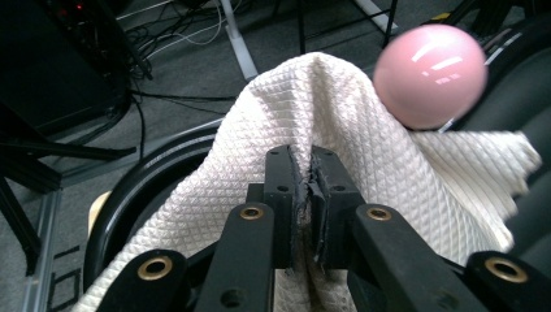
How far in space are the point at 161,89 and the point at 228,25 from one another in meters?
0.527

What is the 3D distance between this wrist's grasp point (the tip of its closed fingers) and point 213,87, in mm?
1371

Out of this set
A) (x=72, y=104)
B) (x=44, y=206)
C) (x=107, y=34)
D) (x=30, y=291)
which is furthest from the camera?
(x=107, y=34)

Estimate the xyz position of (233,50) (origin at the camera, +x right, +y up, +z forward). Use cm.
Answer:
(-22.6, 57.9, 153.5)

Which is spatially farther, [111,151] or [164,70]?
[164,70]

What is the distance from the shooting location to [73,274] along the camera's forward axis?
38.79 inches

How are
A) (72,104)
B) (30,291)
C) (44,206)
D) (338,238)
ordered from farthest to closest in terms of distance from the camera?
(72,104) > (44,206) > (30,291) > (338,238)

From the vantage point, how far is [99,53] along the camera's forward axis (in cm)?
142.5

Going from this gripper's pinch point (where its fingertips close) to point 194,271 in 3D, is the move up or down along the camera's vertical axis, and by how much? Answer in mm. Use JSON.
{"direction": "down", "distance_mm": 19}

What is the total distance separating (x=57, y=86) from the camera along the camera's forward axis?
117.4 cm

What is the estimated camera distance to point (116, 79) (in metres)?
1.379

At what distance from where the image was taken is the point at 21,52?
3.372 feet

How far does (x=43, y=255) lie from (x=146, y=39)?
4.208 ft

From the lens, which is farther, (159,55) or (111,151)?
(159,55)

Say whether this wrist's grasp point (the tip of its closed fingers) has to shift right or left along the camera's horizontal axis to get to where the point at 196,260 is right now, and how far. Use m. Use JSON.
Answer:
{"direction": "left", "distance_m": 0.028}

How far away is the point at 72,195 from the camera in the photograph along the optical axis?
1173mm

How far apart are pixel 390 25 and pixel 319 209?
1.394m

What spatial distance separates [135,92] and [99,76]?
241 millimetres

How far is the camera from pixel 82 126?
137.2cm

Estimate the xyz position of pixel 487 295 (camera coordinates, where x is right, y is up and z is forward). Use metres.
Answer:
(0.040, -0.026, 0.052)

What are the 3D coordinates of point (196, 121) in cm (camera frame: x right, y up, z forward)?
(-35.7, 15.9, 129.3)

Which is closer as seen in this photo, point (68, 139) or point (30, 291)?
point (30, 291)

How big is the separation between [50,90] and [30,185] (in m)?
0.398

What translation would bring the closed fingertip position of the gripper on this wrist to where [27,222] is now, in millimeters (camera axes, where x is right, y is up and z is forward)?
(-915, -238, 912)

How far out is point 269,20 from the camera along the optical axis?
1.636 metres

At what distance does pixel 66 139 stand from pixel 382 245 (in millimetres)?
1640

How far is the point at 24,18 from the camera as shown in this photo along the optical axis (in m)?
0.962
